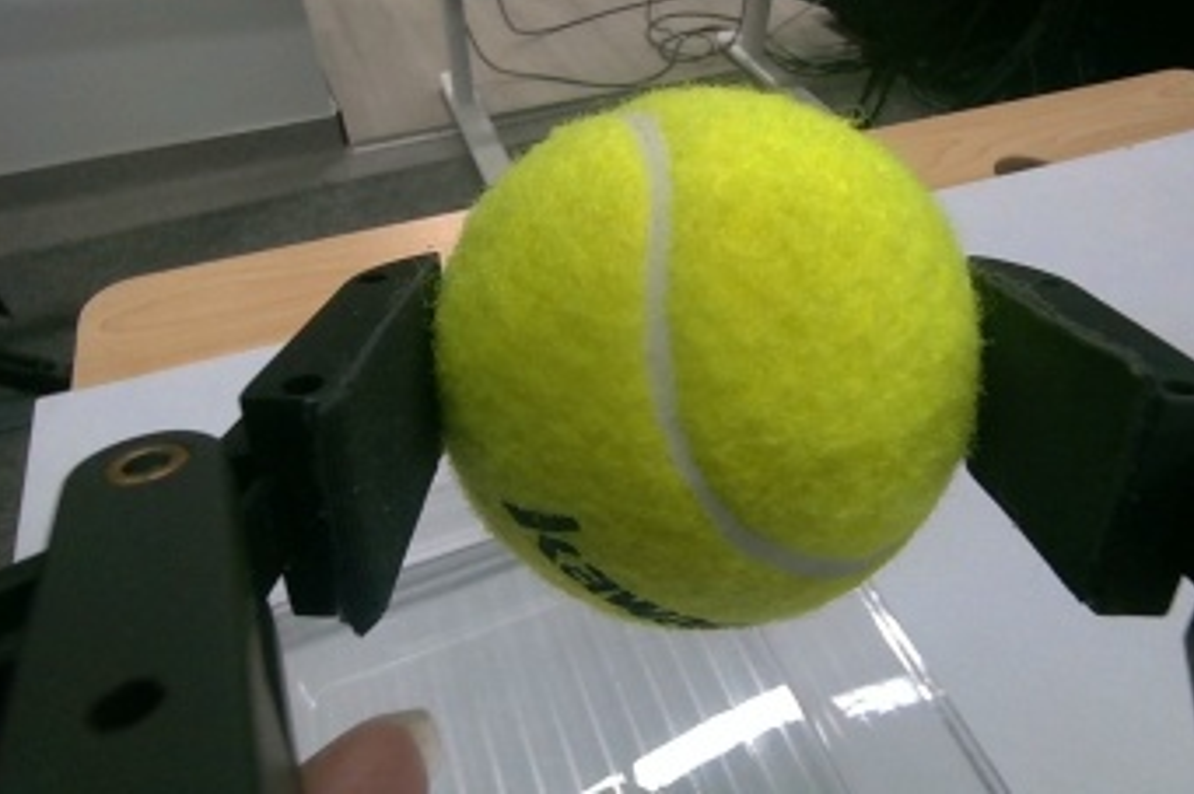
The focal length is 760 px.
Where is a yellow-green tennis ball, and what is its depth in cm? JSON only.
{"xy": [709, 344], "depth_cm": 8.0}
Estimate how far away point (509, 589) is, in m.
0.25
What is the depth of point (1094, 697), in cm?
23.9
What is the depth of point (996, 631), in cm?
25.2
